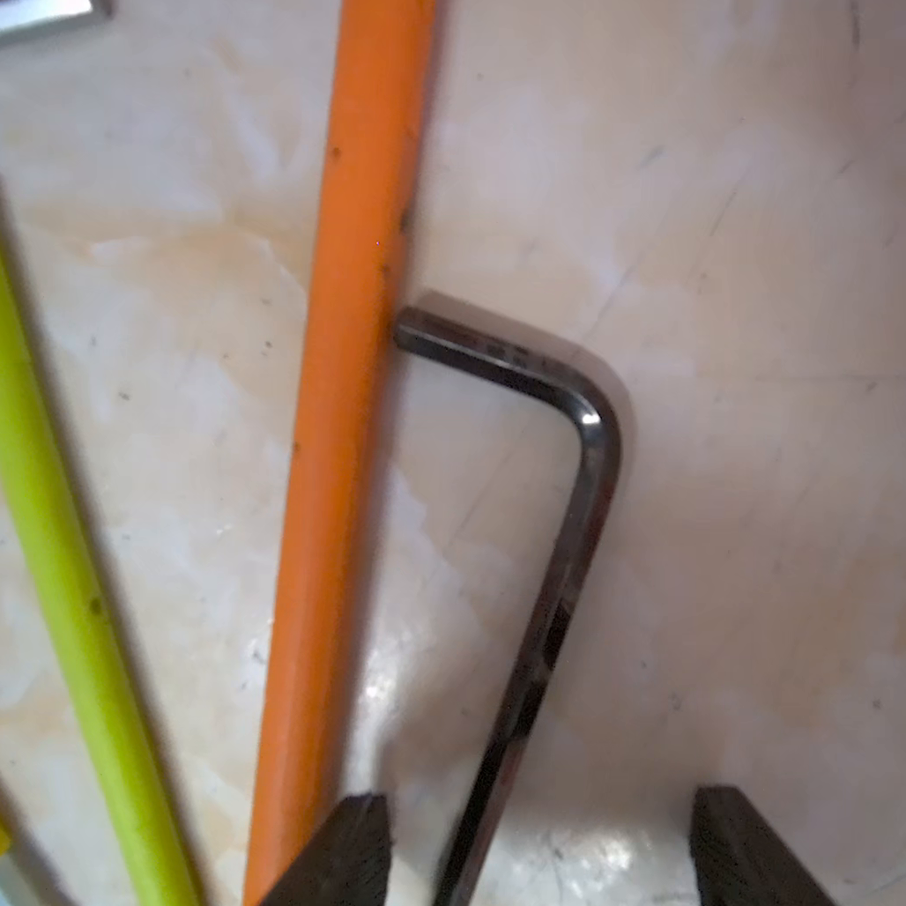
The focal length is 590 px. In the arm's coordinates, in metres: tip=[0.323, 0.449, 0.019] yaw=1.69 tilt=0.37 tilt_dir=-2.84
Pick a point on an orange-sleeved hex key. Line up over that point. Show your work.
Orange-sleeved hex key: at (371, 116)
Where the gripper would land: (532, 829)
Offset right in the picture ~ -0.021 m
Offset up in the picture ~ 0.099 m
Picture right, in the arm's axes = (cos(yaw), sin(yaw)) = (cos(1.69), sin(1.69)) = (-0.119, 0.993)
Picture up, in the arm's axes = (-sin(yaw), cos(yaw)) = (-0.993, -0.119)
Move = offset right * picture right + offset up * picture up = -0.021 * (-0.119, 0.993) + 0.099 * (-0.993, -0.119) = (-0.096, -0.033) m
Target = tip + move = (0.323, 0.449) + (-0.096, -0.033) = (0.227, 0.416) m
Distance to move = sqrt((-0.096)**2 + (-0.033)**2) = 0.102 m
Lined up before the move (within 0.02 m)? 0.102 >= 0.02, so no
